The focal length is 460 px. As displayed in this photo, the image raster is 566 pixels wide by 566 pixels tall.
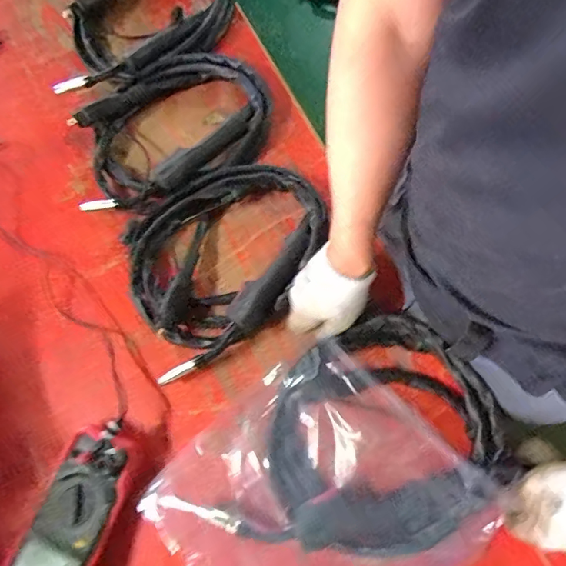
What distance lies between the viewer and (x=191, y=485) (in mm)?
574

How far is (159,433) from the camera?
1.997 feet

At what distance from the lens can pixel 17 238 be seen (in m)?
0.693

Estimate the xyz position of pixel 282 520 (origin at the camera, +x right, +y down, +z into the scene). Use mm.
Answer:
(0, 278, 538)

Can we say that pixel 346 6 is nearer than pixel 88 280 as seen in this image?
Yes

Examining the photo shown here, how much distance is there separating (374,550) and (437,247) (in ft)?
1.147

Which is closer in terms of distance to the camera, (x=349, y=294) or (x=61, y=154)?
(x=349, y=294)

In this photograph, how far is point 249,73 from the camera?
28.07 inches

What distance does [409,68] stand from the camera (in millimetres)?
379

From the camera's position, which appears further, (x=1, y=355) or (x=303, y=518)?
(x=1, y=355)

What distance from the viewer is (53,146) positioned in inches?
29.74

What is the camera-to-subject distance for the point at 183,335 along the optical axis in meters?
0.628

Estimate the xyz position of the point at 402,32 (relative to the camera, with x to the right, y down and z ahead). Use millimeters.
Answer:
(94, -196, 361)

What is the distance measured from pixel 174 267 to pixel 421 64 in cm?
42.5

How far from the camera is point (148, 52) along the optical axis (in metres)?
0.730

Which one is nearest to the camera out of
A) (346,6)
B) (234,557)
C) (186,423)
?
(346,6)

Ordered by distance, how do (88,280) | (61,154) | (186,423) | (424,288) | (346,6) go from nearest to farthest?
(346,6) < (424,288) < (186,423) < (88,280) < (61,154)

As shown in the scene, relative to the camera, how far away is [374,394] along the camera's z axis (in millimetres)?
591

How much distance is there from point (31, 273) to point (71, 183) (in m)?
0.154

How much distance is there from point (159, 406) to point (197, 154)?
364 millimetres

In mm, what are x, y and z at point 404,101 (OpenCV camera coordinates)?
(105, -156, 398)

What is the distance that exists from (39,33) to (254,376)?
2.316ft

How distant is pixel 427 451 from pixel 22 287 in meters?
0.602
